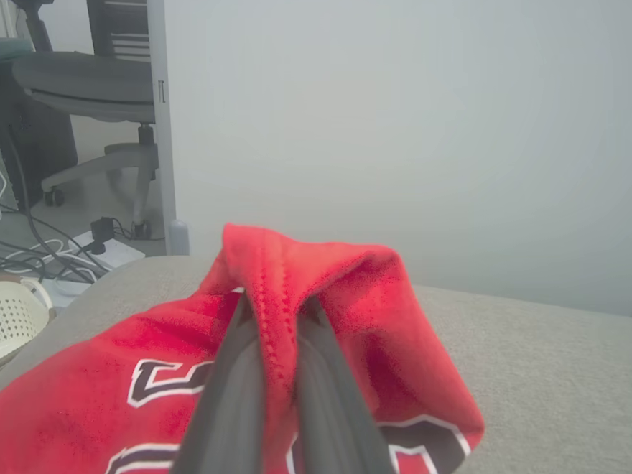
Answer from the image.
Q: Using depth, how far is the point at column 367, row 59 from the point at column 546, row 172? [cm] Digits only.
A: 31.4
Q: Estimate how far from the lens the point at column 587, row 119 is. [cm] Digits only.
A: 50.5
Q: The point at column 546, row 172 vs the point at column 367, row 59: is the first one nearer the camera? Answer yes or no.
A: No
